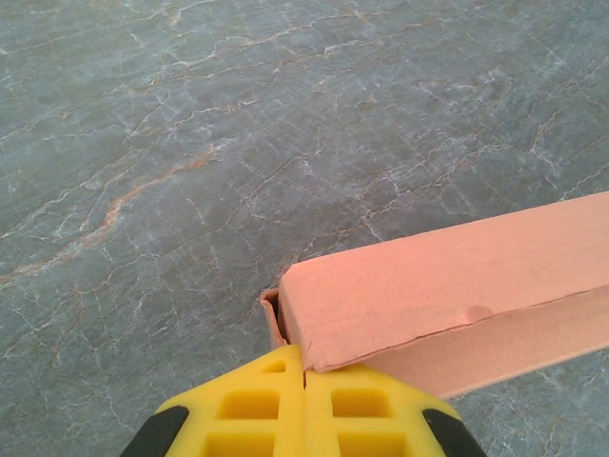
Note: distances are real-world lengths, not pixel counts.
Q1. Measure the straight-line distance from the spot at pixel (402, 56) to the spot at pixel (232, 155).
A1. Straight line: 0.178 m.

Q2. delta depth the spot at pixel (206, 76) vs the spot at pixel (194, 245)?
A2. Roughly 0.072 m.

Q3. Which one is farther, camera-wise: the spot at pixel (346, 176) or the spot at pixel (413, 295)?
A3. The spot at pixel (346, 176) is further away.

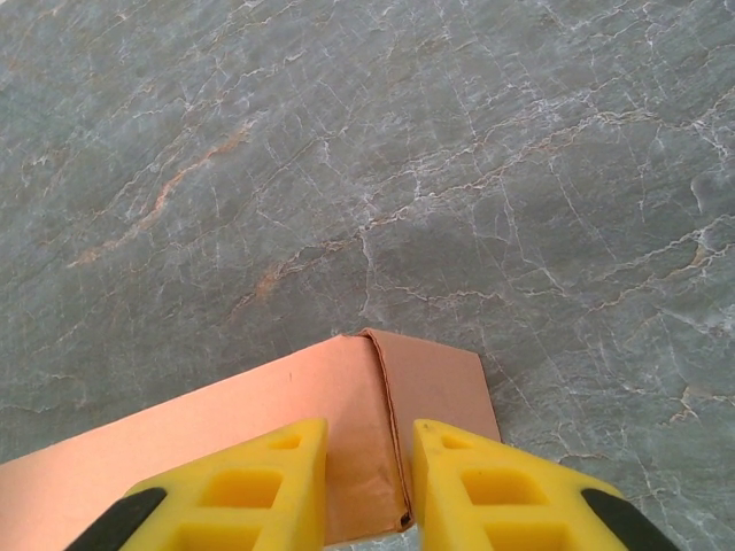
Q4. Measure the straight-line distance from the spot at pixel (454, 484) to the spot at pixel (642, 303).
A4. Straight line: 0.136 m.

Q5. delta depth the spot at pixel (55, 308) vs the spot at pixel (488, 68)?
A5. Roughly 0.108 m.

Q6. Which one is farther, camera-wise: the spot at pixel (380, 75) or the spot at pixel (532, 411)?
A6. The spot at pixel (380, 75) is further away.

